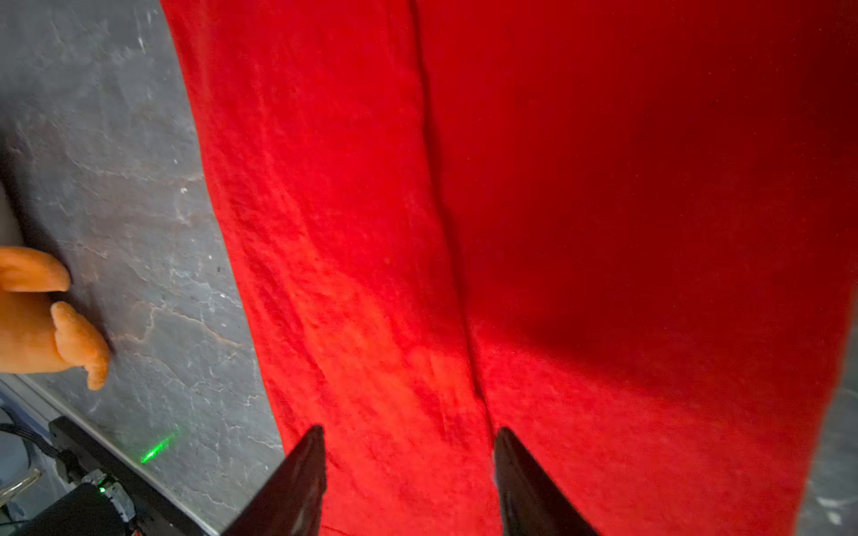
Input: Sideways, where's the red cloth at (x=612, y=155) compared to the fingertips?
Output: Right: 6.5cm.
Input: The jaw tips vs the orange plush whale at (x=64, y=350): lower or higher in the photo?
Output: Lower.
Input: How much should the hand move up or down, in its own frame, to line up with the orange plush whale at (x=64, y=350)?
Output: Down: 6.2cm.
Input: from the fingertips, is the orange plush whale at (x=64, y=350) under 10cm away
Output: No.
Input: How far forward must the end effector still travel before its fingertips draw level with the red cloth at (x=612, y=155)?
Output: 3.8cm.
